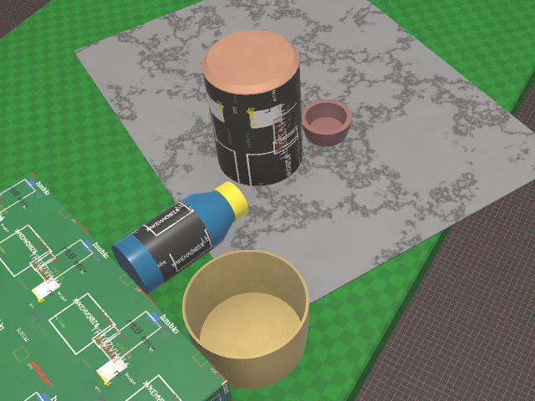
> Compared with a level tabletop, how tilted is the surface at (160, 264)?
60 degrees
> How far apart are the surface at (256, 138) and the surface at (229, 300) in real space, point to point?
125 millimeters
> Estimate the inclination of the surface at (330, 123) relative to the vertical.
90 degrees
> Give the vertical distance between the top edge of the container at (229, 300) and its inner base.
47 millimeters
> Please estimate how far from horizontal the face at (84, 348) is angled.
0 degrees
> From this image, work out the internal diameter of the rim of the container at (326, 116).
36 millimeters
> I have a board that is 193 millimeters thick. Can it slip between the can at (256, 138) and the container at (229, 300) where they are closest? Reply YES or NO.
NO
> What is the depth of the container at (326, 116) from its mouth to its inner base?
15 millimeters
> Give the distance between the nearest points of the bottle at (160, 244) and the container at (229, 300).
30 millimeters
